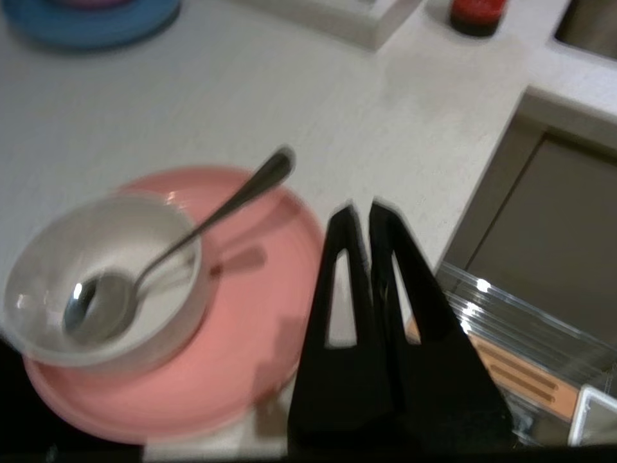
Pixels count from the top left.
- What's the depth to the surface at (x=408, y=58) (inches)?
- It's roughly 17.8 in from the lens.
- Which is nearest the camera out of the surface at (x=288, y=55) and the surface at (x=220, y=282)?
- The surface at (x=220, y=282) is in front.
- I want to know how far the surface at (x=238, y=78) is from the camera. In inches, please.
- Depth: 17.3 in.
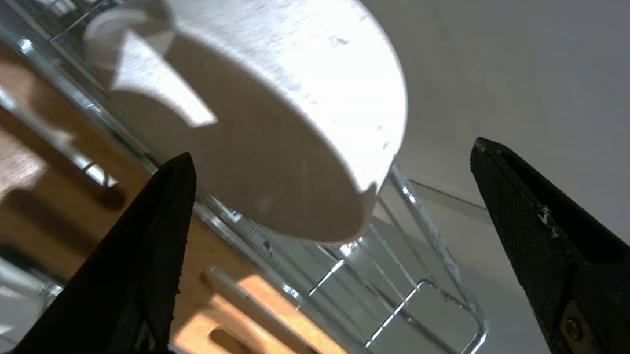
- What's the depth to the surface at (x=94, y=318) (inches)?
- It's roughly 2.5 in from the lens.
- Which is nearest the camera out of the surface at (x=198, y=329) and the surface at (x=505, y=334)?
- The surface at (x=198, y=329) is in front.
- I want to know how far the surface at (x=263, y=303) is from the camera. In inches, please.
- Depth: 6.7 in.
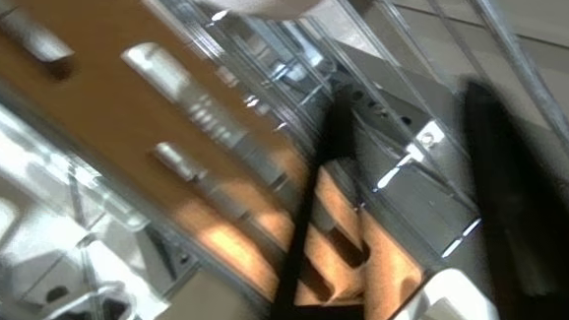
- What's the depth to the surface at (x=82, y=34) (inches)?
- It's roughly 6.9 in from the lens.
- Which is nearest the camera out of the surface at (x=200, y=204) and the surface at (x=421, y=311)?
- The surface at (x=200, y=204) is in front.
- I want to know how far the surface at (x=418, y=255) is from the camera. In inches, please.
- Depth: 9.2 in.
